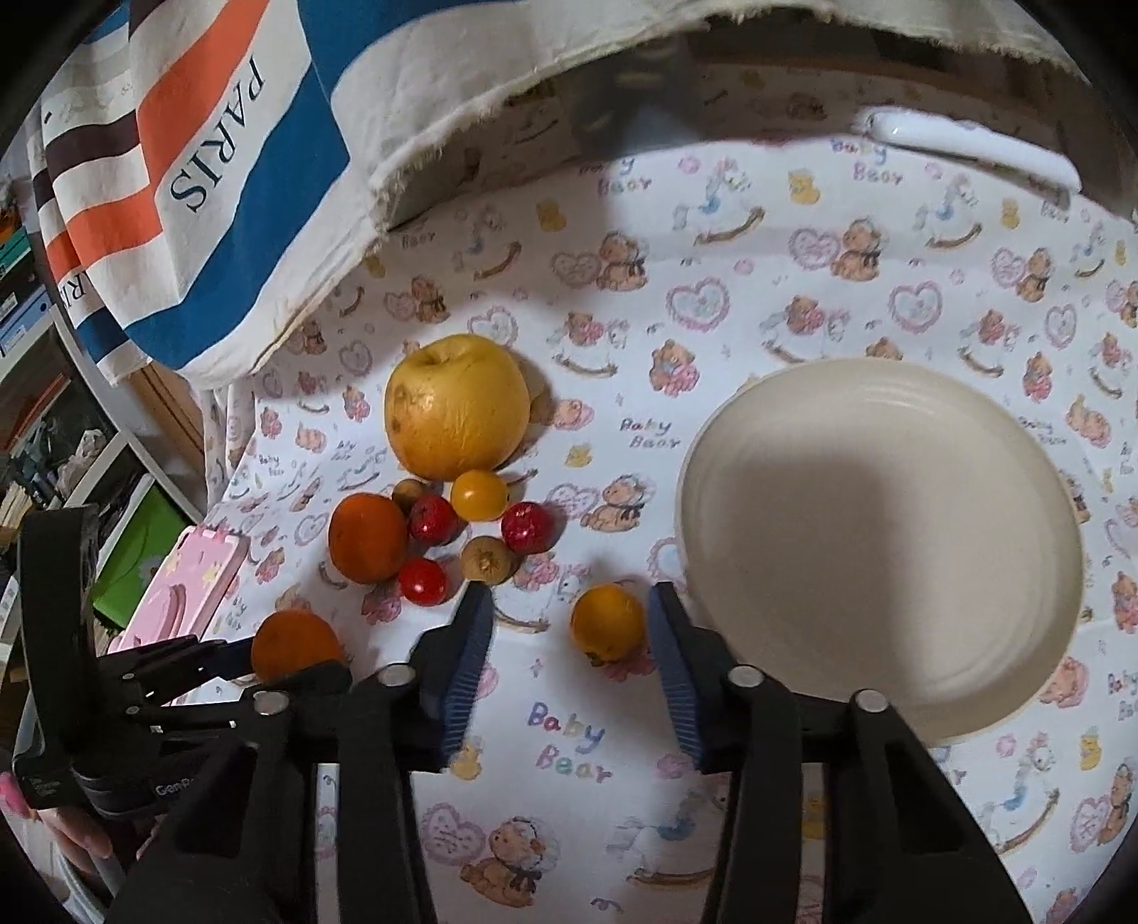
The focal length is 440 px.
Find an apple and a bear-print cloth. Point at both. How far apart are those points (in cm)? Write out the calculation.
Apple: pixel (456, 399), depth ~ 21.7 cm
Bear-print cloth: pixel (638, 309), depth ~ 23.7 cm
Gap across the image ~ 11.4 cm
Depth gap = 23.7 - 21.7 = 2.0 cm
Distance = sqrt(gap across the image**2 + depth gap**2) = sqrt(11.4**2 + 2.0**2) = 11.6 cm
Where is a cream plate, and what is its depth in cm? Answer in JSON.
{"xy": [875, 527], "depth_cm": 15.2}
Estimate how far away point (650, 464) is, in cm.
22.7
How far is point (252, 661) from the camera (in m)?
0.156
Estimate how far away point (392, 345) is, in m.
0.303
